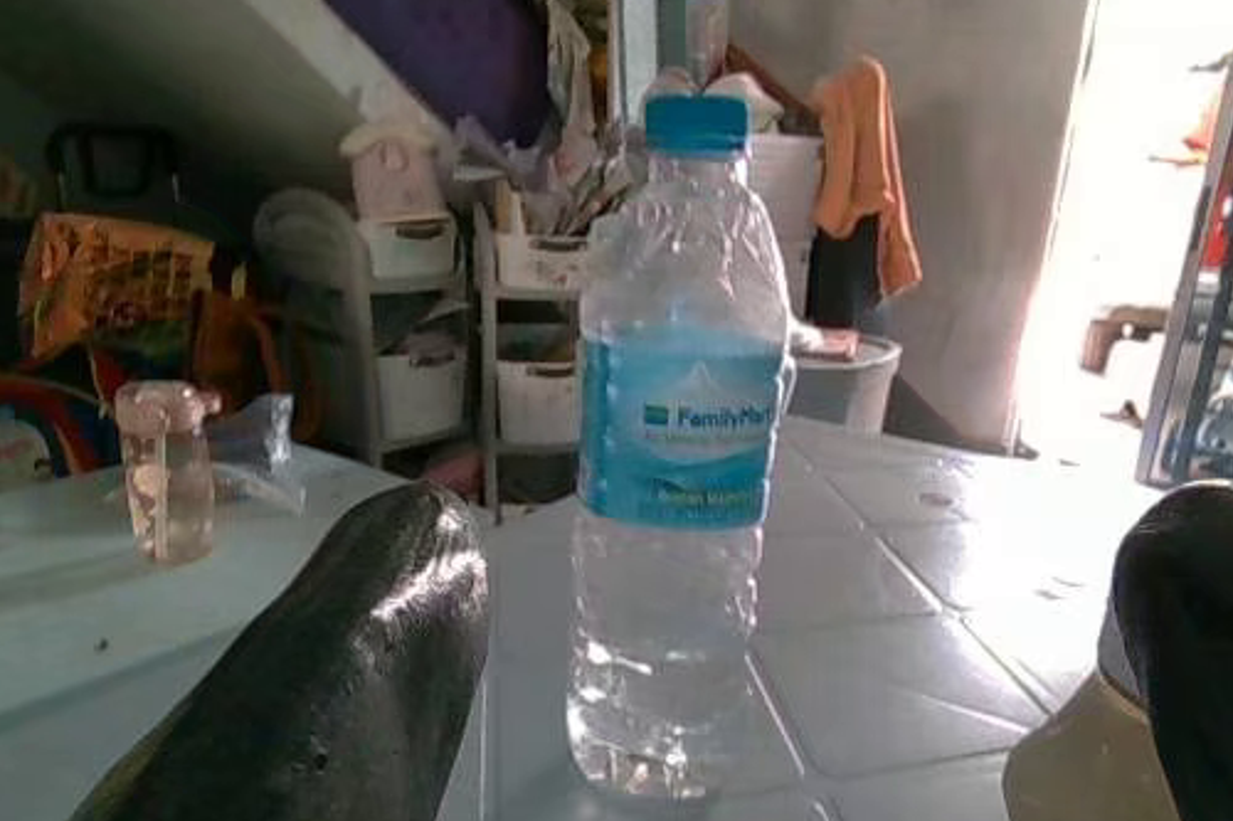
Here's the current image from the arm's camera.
Prompt: I'd like the real length of the small bottle seen at (168,479), please. Use inches.
Response: 7.4

